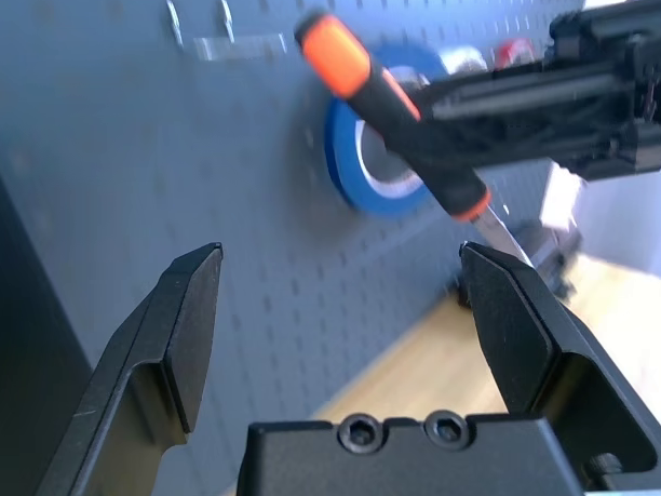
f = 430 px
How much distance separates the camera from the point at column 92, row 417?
About 6.7 centimetres.
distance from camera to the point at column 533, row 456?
About 5.7 centimetres.
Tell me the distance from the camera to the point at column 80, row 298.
About 19.3 centimetres.
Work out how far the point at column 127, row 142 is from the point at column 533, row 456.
About 19.4 centimetres.
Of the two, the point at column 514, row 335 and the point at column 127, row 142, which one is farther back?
The point at column 127, row 142.
